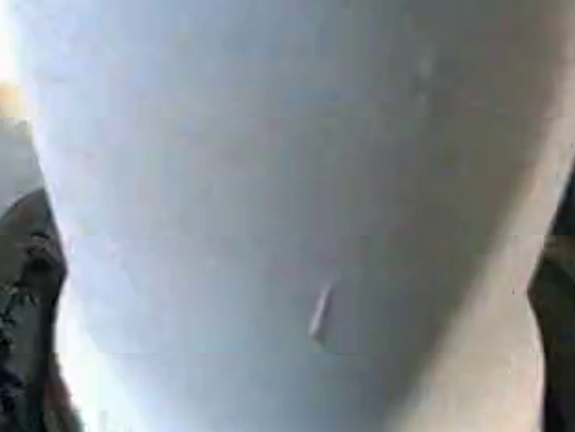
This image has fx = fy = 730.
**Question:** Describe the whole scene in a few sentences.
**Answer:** A smooth, pale grey-blue surface takes up most of the view, with a small raised mark low down near the middle and a fainter one towards the upper right. The right side has a warmer beige tone. Dark shapes, probably parts of the gripper, show at the left and right edges.

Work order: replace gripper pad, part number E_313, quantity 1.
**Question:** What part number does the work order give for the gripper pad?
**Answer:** The work order gives the part number as E_313.

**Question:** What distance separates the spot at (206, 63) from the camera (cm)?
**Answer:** 4.5 cm.

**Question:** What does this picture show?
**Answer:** It shows a blurry close-up of a smooth, pale grey surface with a small raised mark on it and dark shapes at both sides.

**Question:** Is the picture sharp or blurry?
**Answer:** The picture is blurry, with soft edges and little fine detail.

